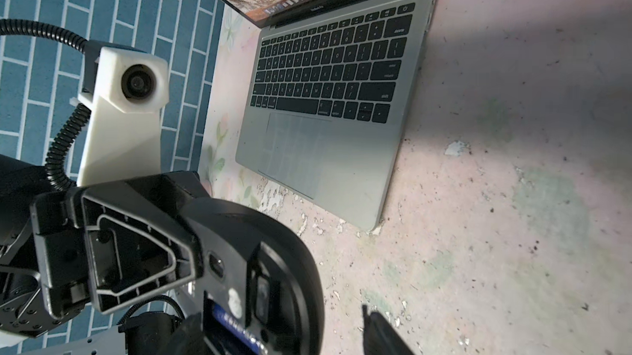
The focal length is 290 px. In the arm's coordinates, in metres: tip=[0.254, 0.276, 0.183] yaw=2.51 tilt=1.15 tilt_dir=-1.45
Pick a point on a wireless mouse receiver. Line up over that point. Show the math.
Wireless mouse receiver: pixel (262, 294)
Going straight down, the gripper lands at: (278, 324)
Offset right in the picture ~ -0.003 m
Offset up in the picture ~ 0.008 m
Picture right, in the arm's axes = (cos(yaw), sin(yaw)) = (cos(2.51), sin(2.51)) = (-0.807, 0.590)
Picture up, in the arm's axes = (-sin(yaw), cos(yaw)) = (-0.590, -0.807)
Move = offset right * picture right + offset up * picture up = -0.003 * (-0.807, 0.590) + 0.008 * (-0.590, -0.807) = (-0.002, -0.008) m
Goal = tip + move = (0.254, 0.276) + (-0.002, -0.008) = (0.252, 0.268) m
Distance to move = sqrt((-0.002)**2 + (-0.008)**2) = 0.008 m
Lined up to begin with (within 0.02 m)? 0.008 < 0.02, so yes
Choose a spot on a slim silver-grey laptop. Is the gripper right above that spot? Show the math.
Slim silver-grey laptop: pixel (328, 161)
Going straight down, the gripper lands at: (278, 324)
Offset right in the picture ~ -0.137 m (measured parallel to the ground, though from here the point appears right of the landing spot)
Offset up in the picture ~ 0.106 m
Picture right, in the arm's axes = (cos(yaw), sin(yaw)) = (cos(2.51), sin(2.51)) = (-0.807, 0.590)
Picture up, in the arm's axes = (-sin(yaw), cos(yaw)) = (-0.590, -0.807)
Move = offset right * picture right + offset up * picture up = -0.137 * (-0.807, 0.590) + 0.106 * (-0.590, -0.807) = (0.048, -0.166) m
Goal = tip + move = (0.254, 0.276) + (0.048, -0.166) = (0.302, 0.110) m
Distance to move = sqrt(0.048**2 + (-0.166)**2) = 0.173 m
Lined up (within 0.02 m)? 0.173 >= 0.02, so no
